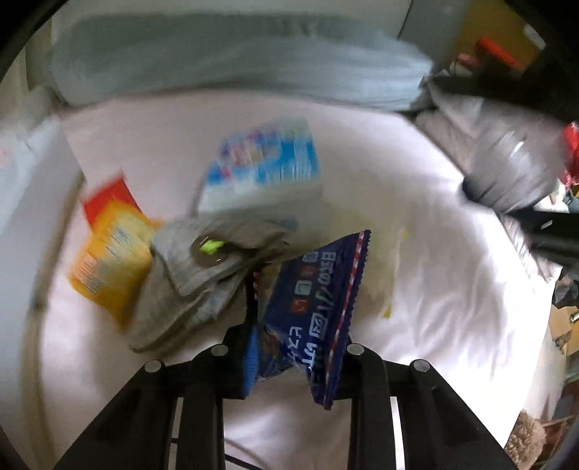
<question>Range to the spot at (342, 139)? A rough figure will do.</question>
<answer>Approx. 0.33 m.</answer>
<question>how far is it the spot at (169, 290) to the spot at (341, 222)
A rough figure will do.</question>
<answer>Approx. 0.18 m.</answer>
<question>Between the spot at (341, 222) and the spot at (414, 215), which is further from where the shot was taken?</question>
<answer>The spot at (414, 215).</answer>
<question>What's the camera's distance to the spot at (254, 145)? A rough figure will do.</question>
<answer>Approx. 0.17 m.</answer>
<question>What depth would a depth sensor at the camera report for the spot at (316, 275)? A rough figure will do.</question>
<answer>Approx. 0.10 m.</answer>
<question>What's the distance to the spot at (405, 312) from the camera position? A rough figure will do.</question>
<answer>Approx. 0.19 m.</answer>
